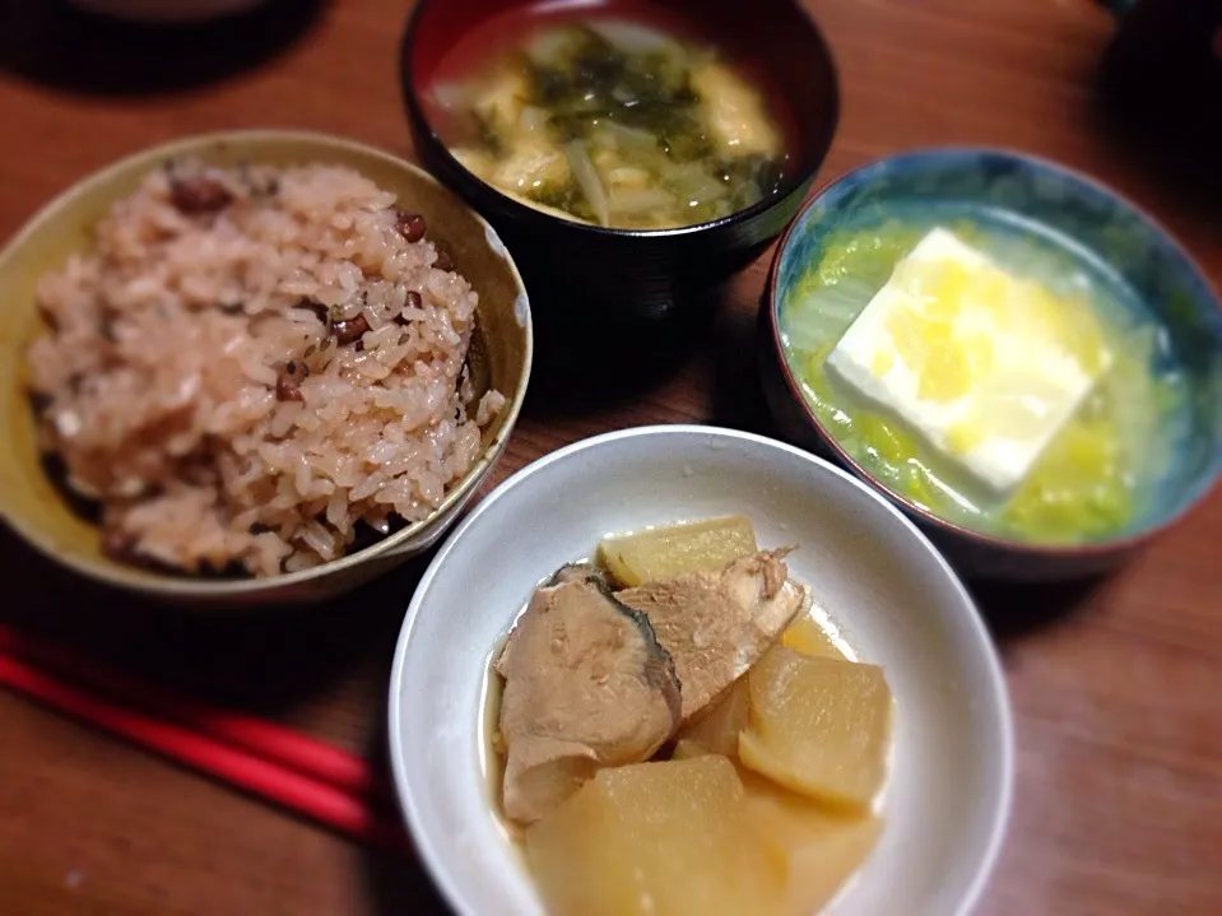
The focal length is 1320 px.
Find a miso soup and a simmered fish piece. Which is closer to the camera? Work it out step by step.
Miso soup: pixel (612, 122), depth ≈ 34.3 cm
Simmered fish piece: pixel (579, 691), depth ≈ 27.5 cm
Depths: 27.5 < 34.3
Closer to the camera: simmered fish piece
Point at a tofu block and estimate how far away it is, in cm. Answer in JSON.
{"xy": [972, 358], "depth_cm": 33.6}
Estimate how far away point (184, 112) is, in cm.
36.7
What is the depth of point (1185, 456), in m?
0.342
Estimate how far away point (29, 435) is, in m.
0.268
